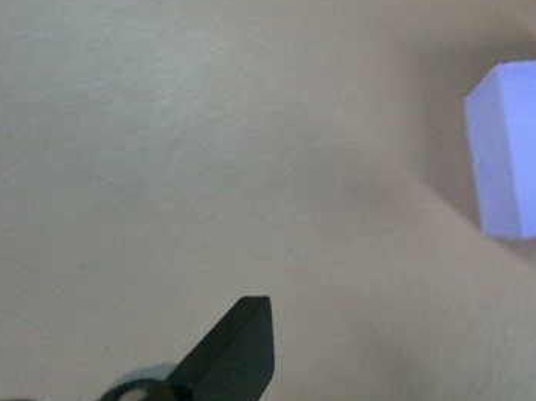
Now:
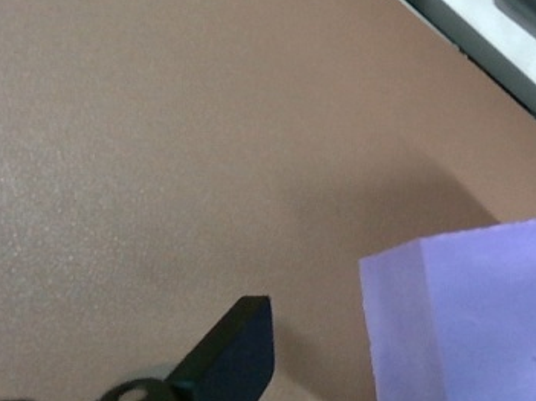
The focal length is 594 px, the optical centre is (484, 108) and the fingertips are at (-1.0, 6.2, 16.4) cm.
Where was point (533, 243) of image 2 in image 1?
out of view
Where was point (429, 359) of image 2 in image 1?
[504, 149]
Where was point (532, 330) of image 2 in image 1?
out of view
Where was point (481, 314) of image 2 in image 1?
out of view
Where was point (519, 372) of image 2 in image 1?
out of view
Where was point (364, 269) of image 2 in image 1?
[467, 104]
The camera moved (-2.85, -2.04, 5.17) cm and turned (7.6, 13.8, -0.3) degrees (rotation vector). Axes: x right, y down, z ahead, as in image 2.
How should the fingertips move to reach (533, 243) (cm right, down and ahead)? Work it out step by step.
Same point in image 1: out of view, so can't triangulate
Estimated depth ~ 16.0 cm
Right of the camera = (x - centre x) * depth / focal length = (533 - 484) * 16.0 / 594 = 1.3 cm
Down from the camera = (y - centre y) * depth / focal length = (243 - 108) * 16.0 / 594 = 3.6 cm
From the fingertips = (right, down, depth) - fingertips = (1.3, 3.6, 16.0) - (-1.0, 6.2, 16.4) = (2.3, -2.6, -0.4) cm
Between the fingers? no
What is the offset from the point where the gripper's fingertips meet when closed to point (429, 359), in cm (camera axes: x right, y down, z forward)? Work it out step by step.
Same point in image 1: (504, 149)
Lens distortion: small
Corrected for the turn = (504, 149) rotated by (-7.6, -13.8, 0.3) degrees = (357, 231)
Shift in y = 231 - 359 = -128 px
Pixels from centre = 231 - 108 = 123 px
Depth = (focal length * move down - pixels from centre * move ahead) / shift = (594 * (-2.04) - 123 * 5.17) / (-128) = (-1211.76 - 635.91) / (-128) = -1847.67 / (-128) = 14.4 cm
Right of the camera = (x - centre x) * depth / focal length = (429 - 484) * 14.4 / 594 = -1.3 cm
Down from the camera = (y - centre y) * depth / focal length = (359 - 108) * 14.4 / 594 = 6.1 cm
From the fingertips = (right, down, depth) - fingertips = (-1.3, 6.1, 14.4) - (-1.0, 6.2, 16.4) = (-0.3, -0.1, -2.0) cm
Between the fingers? yes
